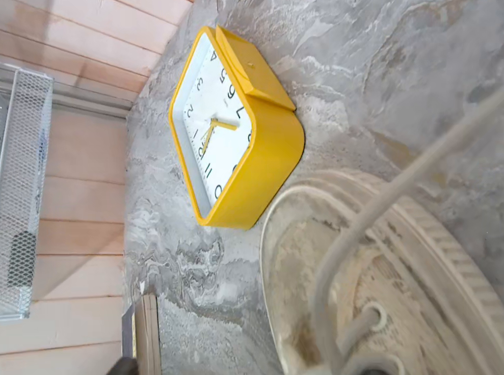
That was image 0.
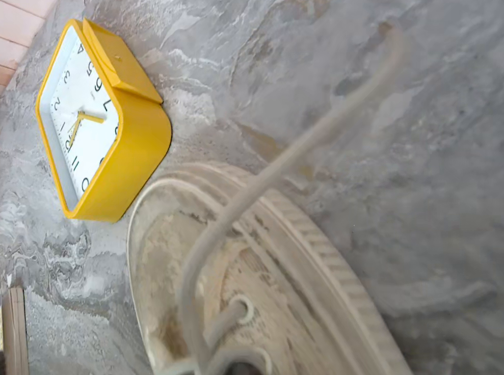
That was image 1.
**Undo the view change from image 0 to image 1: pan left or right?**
left

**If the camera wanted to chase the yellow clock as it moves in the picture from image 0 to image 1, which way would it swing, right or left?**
left

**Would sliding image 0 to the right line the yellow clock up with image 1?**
no

